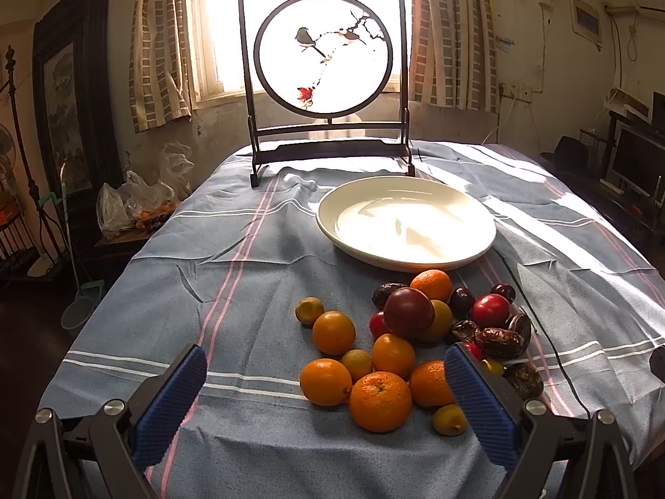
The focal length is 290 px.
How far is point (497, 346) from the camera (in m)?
0.195
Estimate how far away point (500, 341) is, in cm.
19.3
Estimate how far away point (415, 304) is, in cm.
21.8
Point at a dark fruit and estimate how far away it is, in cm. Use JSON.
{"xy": [408, 310], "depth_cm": 21.8}
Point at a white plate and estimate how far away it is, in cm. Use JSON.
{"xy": [389, 223], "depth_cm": 41.9}
